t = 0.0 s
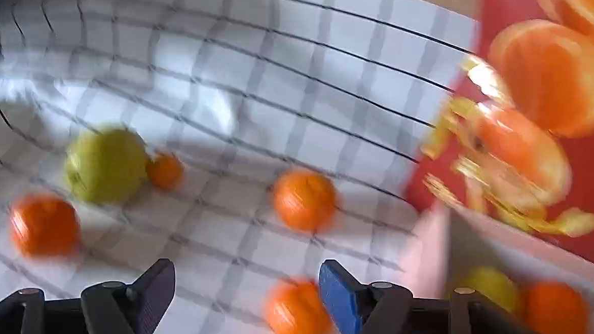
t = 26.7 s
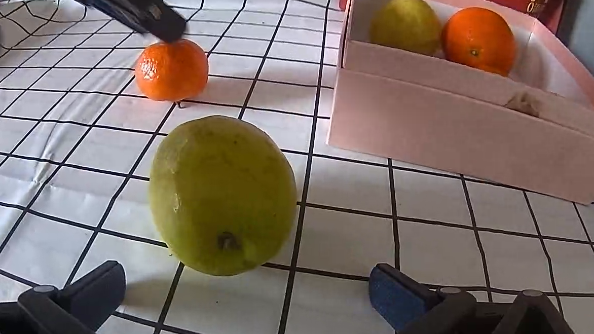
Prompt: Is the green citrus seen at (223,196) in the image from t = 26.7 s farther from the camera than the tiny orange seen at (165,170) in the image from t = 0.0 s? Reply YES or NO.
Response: NO

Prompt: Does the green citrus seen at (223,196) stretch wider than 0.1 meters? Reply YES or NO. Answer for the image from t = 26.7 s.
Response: NO

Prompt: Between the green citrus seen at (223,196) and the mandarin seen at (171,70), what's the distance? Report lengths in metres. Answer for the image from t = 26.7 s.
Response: 0.135 meters

